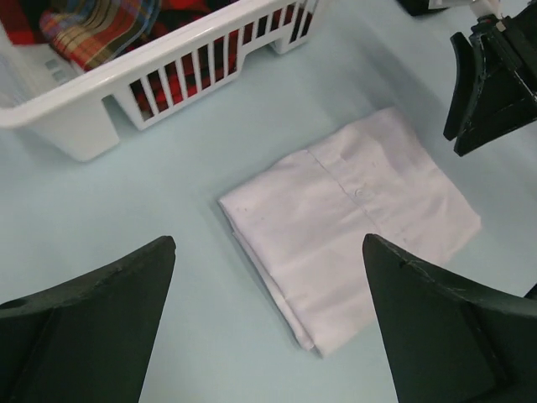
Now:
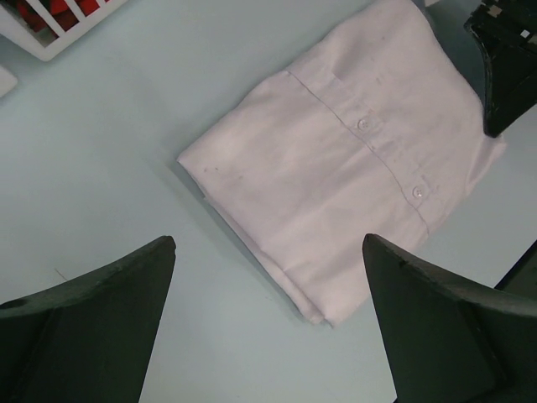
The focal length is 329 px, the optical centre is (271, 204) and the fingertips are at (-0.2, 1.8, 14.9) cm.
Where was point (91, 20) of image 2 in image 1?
[176, 107]
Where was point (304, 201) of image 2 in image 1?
[309, 242]
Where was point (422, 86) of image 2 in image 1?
[408, 172]
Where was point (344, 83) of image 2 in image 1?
[347, 163]
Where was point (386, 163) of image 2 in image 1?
[375, 224]
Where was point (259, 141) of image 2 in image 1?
[280, 194]
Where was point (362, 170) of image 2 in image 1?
[356, 226]
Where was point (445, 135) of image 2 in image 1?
[425, 210]
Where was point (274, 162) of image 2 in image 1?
[289, 211]
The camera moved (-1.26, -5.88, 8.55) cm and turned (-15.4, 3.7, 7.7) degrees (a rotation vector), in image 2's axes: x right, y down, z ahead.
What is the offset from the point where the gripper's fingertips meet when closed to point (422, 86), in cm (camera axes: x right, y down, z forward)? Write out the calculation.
In image 1: (408, 172)
Lens distortion: small
With the camera's turn undone = (408, 172) rotated by (15.4, -3.7, -7.7) degrees = (381, 62)
Parallax in x = 381 - 422 = -41 px
Pixels from centre = 381 - 271 = 110 px
Depth = (focal length * move right - pixels from centre * move ahead) / parallax = (329 * (-1.26) - 110 * 8.55) / (-41) = (-414.54 - 940.5) / (-41) = -1355.04 / (-41) = 33.0 cm
Right of the camera ~ 15.3 cm
Down from the camera ~ -11.9 cm
From the fingertips = (right, down, depth) - fingertips = (15.3, -11.9, 33.0) - (-0.2, 1.8, 14.9) = (15.5, -13.7, 18.1) cm
If I closed now, would that point be between the fingertips? no
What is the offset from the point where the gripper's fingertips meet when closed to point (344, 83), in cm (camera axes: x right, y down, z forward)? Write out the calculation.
In image 1: (347, 163)
Lens distortion: small
With the camera's turn undone = (347, 163) rotated by (15.4, -3.7, -7.7) degrees = (317, 60)
Parallax in x = 317 - 344 = -27 px
Pixels from centre = 317 - 271 = 46 px
Depth = (focal length * move right - pixels from centre * move ahead) / parallax = (329 * (-1.26) - 46 * 8.55) / (-27) = (-414.54 - 393.3) / (-27) = -807.84 / (-27) = 29.9 cm
Right of the camera = (x - centre x) * depth / focal length = (344 - 271) * 29.9 / 329 = 6.6 cm
Down from the camera = (y - centre y) * depth / focal length = (83 - 204) * 29.9 / 329 = -11.0 cm
From the fingertips = (right, down, depth) - fingertips = (6.6, -11.0, 29.9) - (-0.2, 1.8, 14.9) = (6.8, -12.8, 15.0) cm
If I closed now, would that point be between the fingertips? no
